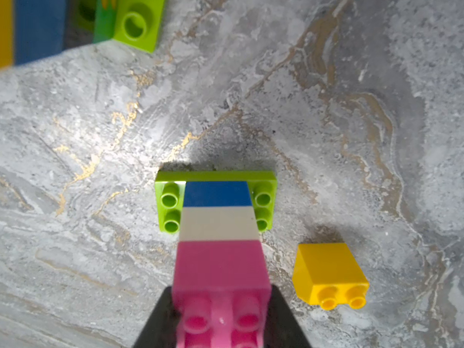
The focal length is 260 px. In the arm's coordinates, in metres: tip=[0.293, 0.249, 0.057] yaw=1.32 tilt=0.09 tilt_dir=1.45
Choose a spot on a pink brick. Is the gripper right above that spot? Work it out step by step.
Pink brick: pixel (223, 287)
Spot straight below the gripper: (224, 301)
Offset right in the image ~ -0.001 m
Offset up in the image ~ 0.019 m
Image right, in the arm's axes = (cos(yaw), sin(yaw)) = (cos(1.32), sin(1.32)) = (0.248, 0.969)
Image up, in the arm's axes = (-sin(yaw), cos(yaw)) = (-0.969, 0.248)
Move = offset right * image right + offset up * image up = -0.001 * (0.248, 0.969) + 0.019 * (-0.969, 0.248) = (-0.019, 0.004) m
Target = tip + move = (0.293, 0.249) + (-0.019, 0.004) = (0.274, 0.253) m
Length of the move = sqrt((-0.019)**2 + 0.004**2) = 0.019 m
Lined up (within 0.02 m)? 0.019 < 0.02, so yes
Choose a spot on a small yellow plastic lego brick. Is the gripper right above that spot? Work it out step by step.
Small yellow plastic lego brick: pixel (329, 279)
Spot straight below the gripper: (224, 301)
Offset right in the image ~ 0.061 m
Offset up in the image ~ -0.031 m (measured in the arm's xy plane; from this camera angle, the point appears above the landing spot)
Image right, in the arm's axes = (cos(yaw), sin(yaw)) = (cos(1.32), sin(1.32)) = (0.248, 0.969)
Image up, in the arm's axes = (-sin(yaw), cos(yaw)) = (-0.969, 0.248)
Move = offset right * image right + offset up * image up = 0.061 * (0.248, 0.969) + (-0.031) * (-0.969, 0.248) = (0.045, 0.051) m
Target = tip + move = (0.293, 0.249) + (0.045, 0.051) = (0.338, 0.300) m
Length of the move = sqrt(0.045**2 + 0.051**2) = 0.068 m
Lined up (within 0.02 m)? 0.068 >= 0.02, so no
